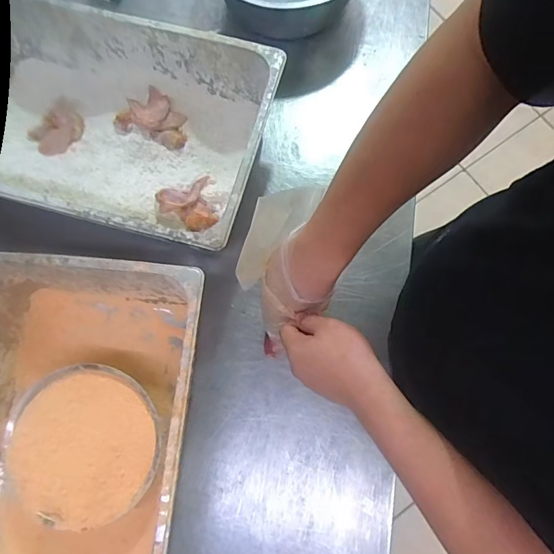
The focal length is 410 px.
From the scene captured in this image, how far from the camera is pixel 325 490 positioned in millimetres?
608

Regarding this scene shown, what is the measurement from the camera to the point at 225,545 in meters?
0.599

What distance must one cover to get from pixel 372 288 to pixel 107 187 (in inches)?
18.75

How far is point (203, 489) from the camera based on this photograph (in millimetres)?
616

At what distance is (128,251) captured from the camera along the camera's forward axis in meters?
0.682

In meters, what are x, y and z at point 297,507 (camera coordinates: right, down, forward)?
(0.030, 0.340, 0.604)

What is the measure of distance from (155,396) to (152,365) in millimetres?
49

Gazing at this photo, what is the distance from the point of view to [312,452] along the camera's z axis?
62.2 centimetres

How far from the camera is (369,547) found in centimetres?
58.3

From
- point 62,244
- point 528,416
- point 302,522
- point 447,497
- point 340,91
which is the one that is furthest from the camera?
point 340,91

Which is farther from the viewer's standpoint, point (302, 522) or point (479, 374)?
point (302, 522)

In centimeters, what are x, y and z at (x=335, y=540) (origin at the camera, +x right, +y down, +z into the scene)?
(8.5, 38.0, 58.9)

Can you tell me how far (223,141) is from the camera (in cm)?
73.1

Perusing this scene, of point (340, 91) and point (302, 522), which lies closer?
point (302, 522)

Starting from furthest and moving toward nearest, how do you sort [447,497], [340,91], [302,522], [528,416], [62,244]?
[340,91] > [62,244] > [302,522] > [528,416] > [447,497]

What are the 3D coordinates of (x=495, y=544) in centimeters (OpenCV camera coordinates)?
(16.7, 20.5, 31.4)

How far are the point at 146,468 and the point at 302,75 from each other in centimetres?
71.2

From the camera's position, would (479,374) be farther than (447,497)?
Yes

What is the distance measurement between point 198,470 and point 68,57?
75.5 centimetres

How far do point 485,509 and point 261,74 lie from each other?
2.038 ft

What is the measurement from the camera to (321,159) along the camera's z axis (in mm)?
739

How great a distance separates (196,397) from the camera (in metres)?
0.640

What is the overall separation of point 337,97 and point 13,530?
88.2 centimetres
